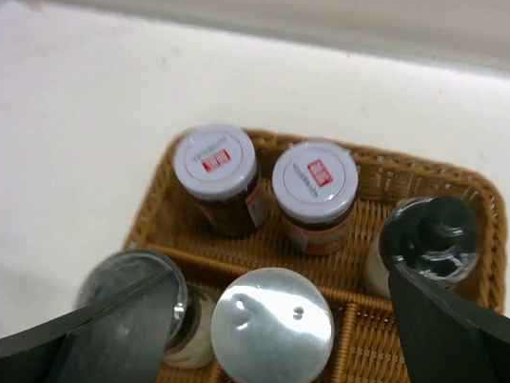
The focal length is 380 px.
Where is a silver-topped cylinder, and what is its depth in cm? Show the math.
Pixel: (273, 330)
Opposite edges: (211, 331), (334, 331)
Apparent span = 334 - 211 = 123 px
Real span ≈ 5.8 cm
Depth = focal length · real span / apparent span = 380 · 5.8 / 123 = 17.9 cm
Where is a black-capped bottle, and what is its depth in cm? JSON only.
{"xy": [429, 235], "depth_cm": 21.2}
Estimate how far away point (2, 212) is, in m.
0.395
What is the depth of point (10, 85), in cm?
46.8
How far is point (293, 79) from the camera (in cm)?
44.0
